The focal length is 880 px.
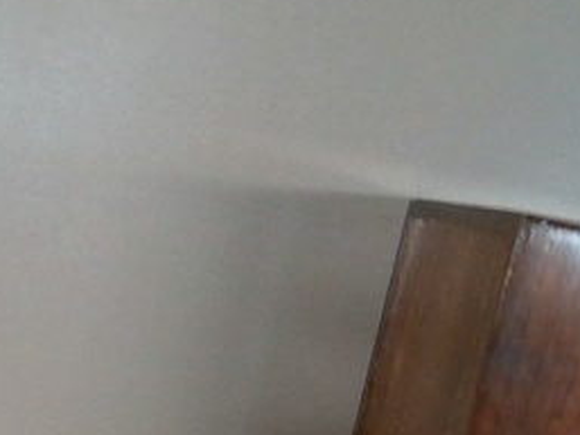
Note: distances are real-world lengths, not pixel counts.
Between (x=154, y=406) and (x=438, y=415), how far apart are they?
0.235 metres

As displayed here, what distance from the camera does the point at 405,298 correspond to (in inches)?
22.25

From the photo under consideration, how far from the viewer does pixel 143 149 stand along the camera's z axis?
0.586 metres

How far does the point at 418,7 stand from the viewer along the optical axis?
23.64 inches

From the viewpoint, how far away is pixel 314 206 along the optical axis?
59.9 centimetres

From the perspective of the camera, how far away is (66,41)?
1.901 ft

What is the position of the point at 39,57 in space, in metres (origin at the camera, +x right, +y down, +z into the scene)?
(-0.166, -0.105, 0.578)

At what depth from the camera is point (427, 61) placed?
602 millimetres

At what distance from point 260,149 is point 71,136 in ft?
0.415

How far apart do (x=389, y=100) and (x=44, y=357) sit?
289mm

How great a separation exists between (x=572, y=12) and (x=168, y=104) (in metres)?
0.266

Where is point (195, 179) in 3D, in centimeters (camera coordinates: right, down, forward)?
(-6.4, -2.5, 59.0)

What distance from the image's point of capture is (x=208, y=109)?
0.590m

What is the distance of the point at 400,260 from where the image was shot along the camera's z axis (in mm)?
597

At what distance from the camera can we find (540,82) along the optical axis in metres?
0.609

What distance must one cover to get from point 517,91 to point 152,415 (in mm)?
325

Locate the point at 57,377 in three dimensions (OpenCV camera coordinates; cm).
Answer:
(-16.1, 11.0, 58.6)
